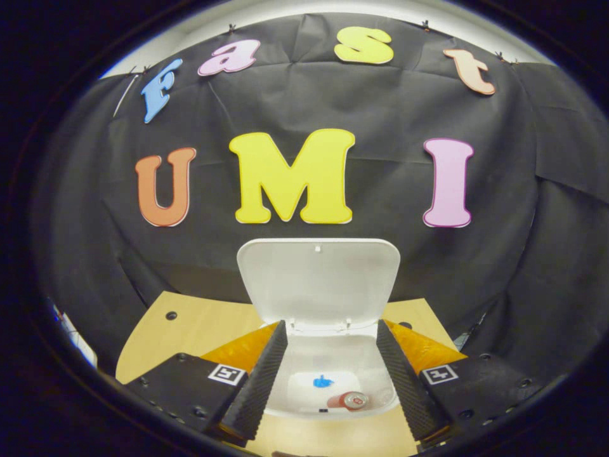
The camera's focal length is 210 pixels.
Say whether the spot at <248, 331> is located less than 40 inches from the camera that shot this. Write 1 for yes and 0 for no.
1
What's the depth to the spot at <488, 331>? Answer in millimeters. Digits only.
545
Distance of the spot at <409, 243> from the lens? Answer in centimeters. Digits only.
55.1
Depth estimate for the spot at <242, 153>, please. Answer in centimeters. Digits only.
52.6
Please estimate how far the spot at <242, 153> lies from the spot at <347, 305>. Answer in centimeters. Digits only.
50.9
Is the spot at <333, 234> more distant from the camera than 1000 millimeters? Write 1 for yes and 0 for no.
0
